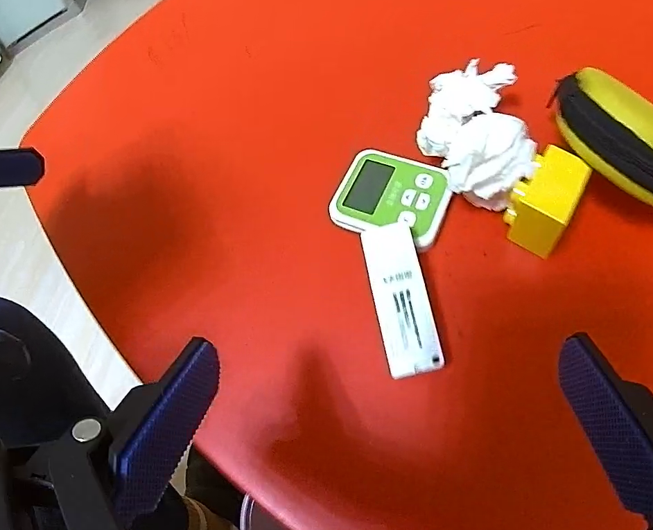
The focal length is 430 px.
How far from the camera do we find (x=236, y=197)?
20.4cm

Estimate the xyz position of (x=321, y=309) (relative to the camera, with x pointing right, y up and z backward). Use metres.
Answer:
(-0.002, -0.018, -0.172)

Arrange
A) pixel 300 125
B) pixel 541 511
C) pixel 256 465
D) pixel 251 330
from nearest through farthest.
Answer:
pixel 541 511 < pixel 256 465 < pixel 251 330 < pixel 300 125

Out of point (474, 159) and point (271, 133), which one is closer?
point (474, 159)

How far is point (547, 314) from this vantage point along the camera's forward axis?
15.0cm

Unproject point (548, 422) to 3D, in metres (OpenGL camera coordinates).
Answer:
(0.079, -0.060, -0.135)

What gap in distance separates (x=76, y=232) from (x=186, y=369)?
0.561ft

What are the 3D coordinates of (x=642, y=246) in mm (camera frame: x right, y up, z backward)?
(137, 5, -149)

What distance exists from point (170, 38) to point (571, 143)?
0.958 feet

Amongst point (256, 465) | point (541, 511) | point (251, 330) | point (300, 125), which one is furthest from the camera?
point (300, 125)

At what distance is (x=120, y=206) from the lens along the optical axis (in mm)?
221

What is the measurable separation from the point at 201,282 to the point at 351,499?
0.11 m

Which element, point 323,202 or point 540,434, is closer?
point 540,434

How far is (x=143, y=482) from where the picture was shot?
2.95 inches

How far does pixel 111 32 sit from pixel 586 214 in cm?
170.9

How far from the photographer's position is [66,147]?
0.849 ft

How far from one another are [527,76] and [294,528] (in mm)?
245

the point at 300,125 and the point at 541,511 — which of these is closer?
the point at 541,511

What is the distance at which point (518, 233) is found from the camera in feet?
0.52

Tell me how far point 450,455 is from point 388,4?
266 millimetres

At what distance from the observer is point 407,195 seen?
0.18 meters

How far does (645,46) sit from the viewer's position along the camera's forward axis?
191 millimetres

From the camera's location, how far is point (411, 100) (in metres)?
0.21
